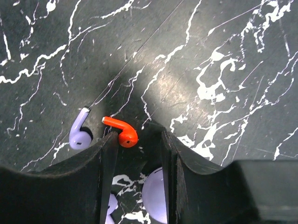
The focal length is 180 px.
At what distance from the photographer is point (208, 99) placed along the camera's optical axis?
6.05 inches

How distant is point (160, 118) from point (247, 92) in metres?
0.08

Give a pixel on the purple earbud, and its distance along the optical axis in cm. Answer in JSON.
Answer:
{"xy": [80, 133], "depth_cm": 14.2}

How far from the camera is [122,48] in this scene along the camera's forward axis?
141 mm

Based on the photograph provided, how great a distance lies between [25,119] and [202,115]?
14.5 centimetres

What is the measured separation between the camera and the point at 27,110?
0.14m

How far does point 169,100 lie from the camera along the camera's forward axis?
0.497 ft

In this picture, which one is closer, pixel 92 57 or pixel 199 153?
pixel 92 57

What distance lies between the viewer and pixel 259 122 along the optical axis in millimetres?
161

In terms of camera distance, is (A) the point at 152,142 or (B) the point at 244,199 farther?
(A) the point at 152,142

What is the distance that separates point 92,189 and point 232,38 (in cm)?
14.7

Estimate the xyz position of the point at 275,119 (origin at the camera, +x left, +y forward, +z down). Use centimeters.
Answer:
(-11.3, 16.2, 0.6)

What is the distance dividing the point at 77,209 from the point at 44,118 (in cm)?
10.5

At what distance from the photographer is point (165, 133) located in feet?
0.45

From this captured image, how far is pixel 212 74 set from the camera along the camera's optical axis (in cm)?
15.0

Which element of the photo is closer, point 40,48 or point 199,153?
point 40,48

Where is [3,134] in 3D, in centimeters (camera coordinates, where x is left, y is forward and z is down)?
(11.8, 14.6, 1.7)

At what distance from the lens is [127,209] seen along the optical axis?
0.546 feet
